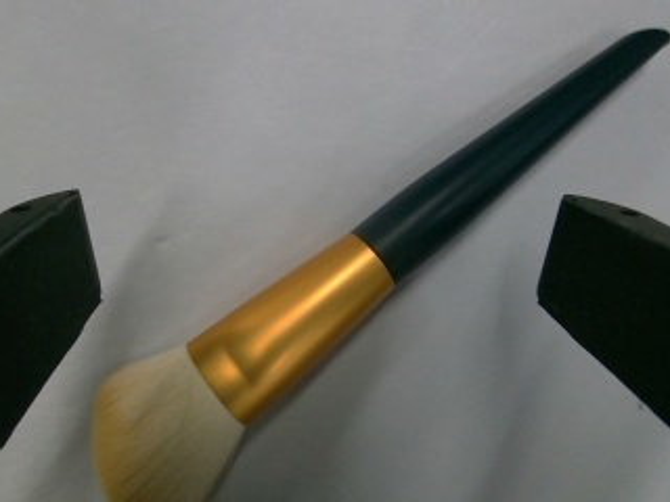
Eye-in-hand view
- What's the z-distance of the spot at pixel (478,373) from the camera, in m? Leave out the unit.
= 0.121
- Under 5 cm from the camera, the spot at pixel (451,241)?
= nope
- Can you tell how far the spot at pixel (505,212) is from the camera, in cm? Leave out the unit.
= 12.6
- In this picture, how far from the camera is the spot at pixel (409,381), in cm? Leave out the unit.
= 11.8
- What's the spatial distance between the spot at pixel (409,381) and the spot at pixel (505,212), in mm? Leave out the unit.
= 52
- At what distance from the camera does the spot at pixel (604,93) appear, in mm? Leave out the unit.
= 125
